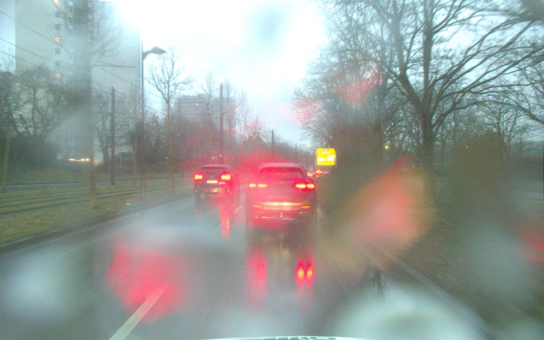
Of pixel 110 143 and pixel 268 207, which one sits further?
pixel 110 143

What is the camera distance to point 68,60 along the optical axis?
14.7 metres

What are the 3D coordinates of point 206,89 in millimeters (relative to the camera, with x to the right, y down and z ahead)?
(-5358, -5605, 34868)

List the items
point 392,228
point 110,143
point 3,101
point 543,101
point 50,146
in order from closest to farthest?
point 392,228 → point 543,101 → point 3,101 → point 50,146 → point 110,143

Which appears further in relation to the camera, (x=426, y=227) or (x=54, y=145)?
(x=54, y=145)

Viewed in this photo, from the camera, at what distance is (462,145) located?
47.9 meters

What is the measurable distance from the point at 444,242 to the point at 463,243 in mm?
314

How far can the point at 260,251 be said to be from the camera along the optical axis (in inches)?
422

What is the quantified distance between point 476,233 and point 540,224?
2.44 meters

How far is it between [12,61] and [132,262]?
23.5 metres

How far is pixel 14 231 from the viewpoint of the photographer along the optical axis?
930cm

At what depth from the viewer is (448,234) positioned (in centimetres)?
961

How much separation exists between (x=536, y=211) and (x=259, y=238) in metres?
8.70

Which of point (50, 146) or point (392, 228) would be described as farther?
point (50, 146)

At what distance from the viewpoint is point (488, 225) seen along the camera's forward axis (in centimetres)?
1094

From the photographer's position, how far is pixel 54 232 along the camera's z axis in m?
9.76

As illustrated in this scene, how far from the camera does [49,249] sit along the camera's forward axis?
932cm

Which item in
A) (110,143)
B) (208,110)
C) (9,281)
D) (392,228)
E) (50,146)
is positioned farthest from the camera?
(110,143)

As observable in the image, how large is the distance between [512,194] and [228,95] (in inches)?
1143

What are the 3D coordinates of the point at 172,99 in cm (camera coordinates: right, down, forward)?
(-573, -356, 2529)

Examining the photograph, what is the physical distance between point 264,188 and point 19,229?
17.6ft

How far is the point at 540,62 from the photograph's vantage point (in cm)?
1162

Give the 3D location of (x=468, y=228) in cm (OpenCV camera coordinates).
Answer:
(442, 134, 1051)
